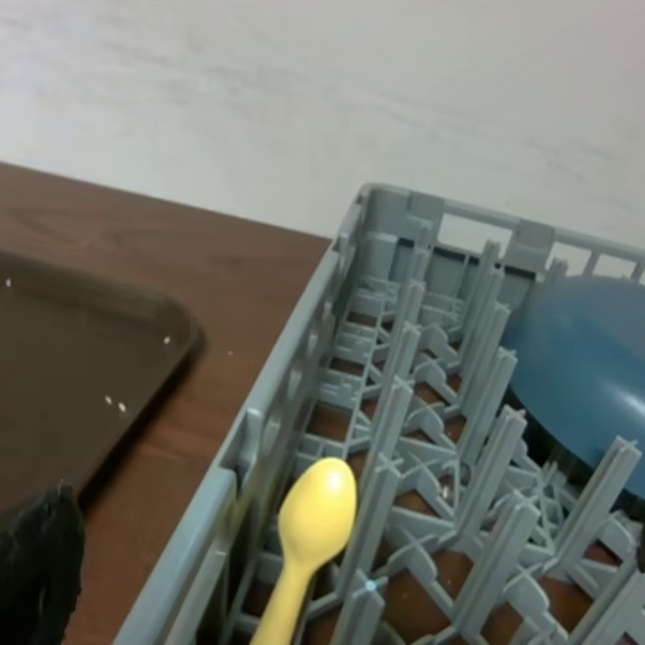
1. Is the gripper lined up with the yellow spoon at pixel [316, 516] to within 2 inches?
No.
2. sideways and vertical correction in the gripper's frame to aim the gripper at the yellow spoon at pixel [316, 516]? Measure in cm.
Left 1.8 centimeters, down 11.3 centimeters.
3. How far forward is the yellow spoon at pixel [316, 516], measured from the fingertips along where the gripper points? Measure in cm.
12.3 centimeters.
